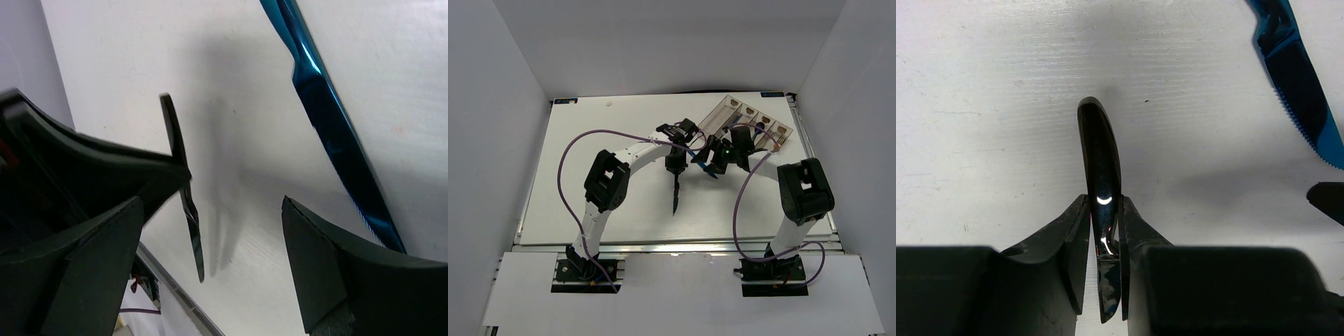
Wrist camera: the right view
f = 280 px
d(the surface at <930, 191>, the surface at <993, 97>) ... 9 cm
viewer distance to the surface at <1254, 95> ... 15 cm
range to the knife @ <1100, 149> ... 12 cm
camera range gap the surface at <1074, 177> over the surface at <993, 97> ... 3 cm
camera distance the surface at <930, 191> minus the surface at <1134, 76> ... 4 cm
farthest of the surface at <1058, 23> and the surface at <1145, 160> ... The surface at <1145, 160>
straight-line distance the knife @ <1100, 149> to the surface at <1058, 23> ... 7 cm
